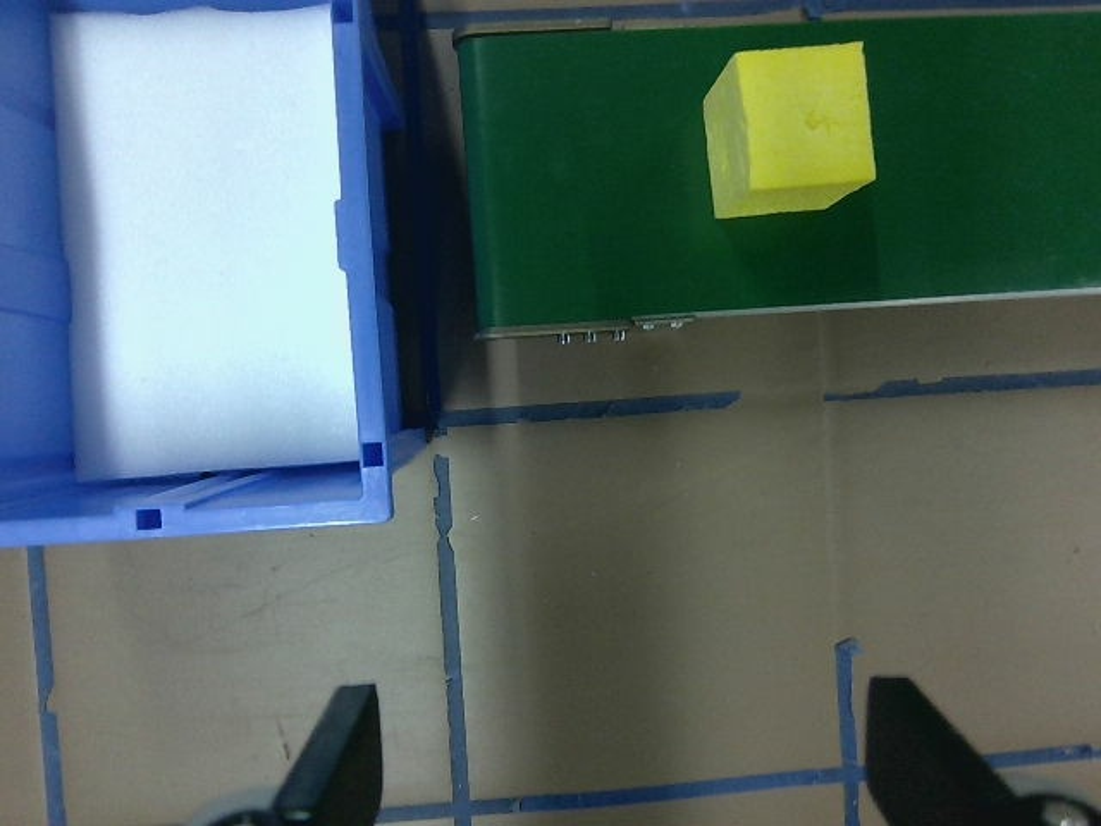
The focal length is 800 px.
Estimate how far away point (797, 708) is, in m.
0.488
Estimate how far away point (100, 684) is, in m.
0.490
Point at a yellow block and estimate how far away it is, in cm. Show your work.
Location: (785, 110)
Edges: (781, 48), (796, 211)
Size in the image = √((796 - 781)² + (211 - 48)²) = 164 px
True size ≈ 7.1 cm
Depth = focal length × true size / size in the image = 800 × 7.1 / 164 = 34.6 cm
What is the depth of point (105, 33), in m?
0.431
